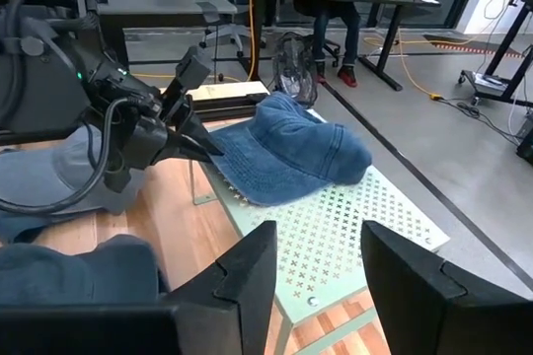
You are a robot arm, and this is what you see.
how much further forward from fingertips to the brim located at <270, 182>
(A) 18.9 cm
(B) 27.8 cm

(B) 27.8 cm

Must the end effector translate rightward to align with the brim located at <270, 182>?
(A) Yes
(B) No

(B) No

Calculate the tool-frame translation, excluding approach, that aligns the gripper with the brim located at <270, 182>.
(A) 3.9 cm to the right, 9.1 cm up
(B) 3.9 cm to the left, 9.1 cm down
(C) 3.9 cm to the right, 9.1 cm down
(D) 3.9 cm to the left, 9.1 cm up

(B) 3.9 cm to the left, 9.1 cm down

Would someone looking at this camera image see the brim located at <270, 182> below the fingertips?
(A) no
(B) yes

(A) no

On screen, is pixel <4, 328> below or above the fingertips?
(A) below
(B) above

(A) below

